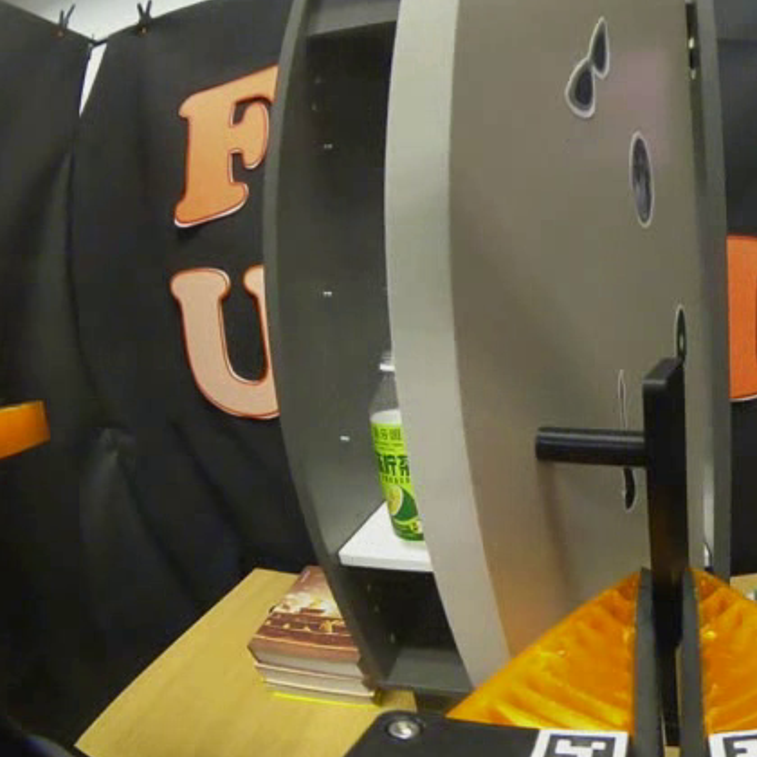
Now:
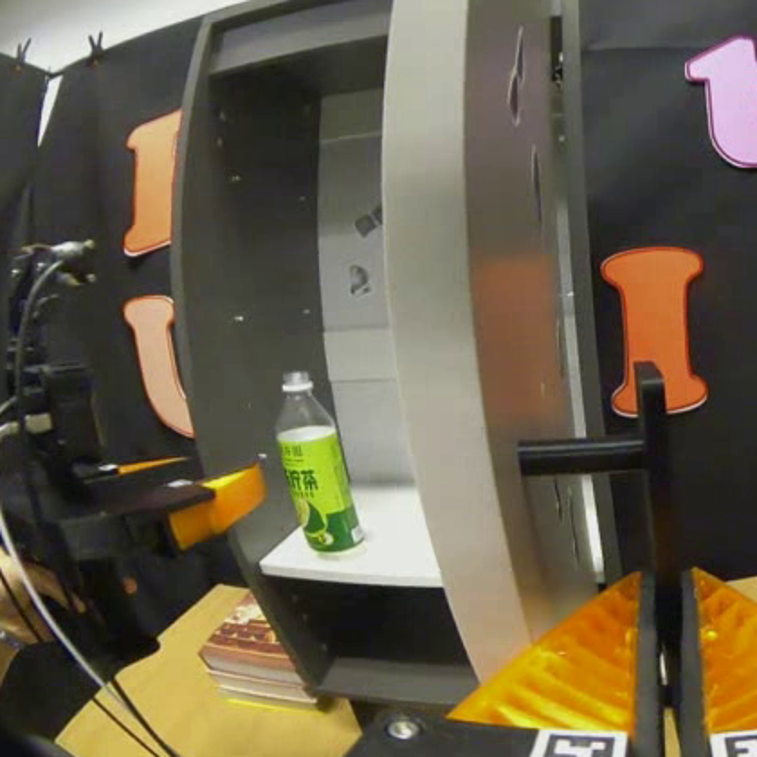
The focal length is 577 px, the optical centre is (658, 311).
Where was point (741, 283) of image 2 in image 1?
out of view
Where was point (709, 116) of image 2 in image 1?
out of view
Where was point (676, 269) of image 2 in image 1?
[751, 258]
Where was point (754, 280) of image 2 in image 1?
out of view
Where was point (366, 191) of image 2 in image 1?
hidden
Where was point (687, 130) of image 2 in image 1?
out of view
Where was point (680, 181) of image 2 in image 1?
out of view
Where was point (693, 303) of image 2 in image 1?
out of view
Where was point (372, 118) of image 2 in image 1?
hidden
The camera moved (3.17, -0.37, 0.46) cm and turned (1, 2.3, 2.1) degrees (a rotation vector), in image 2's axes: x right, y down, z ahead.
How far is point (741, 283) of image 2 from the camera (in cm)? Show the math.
Same point in image 1: out of view, so can't triangulate
Depth by eye ≈ 36.3 cm
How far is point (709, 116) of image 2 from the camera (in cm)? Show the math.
Same point in image 1: out of view, so can't triangulate
Depth by eye ≈ 35.4 cm
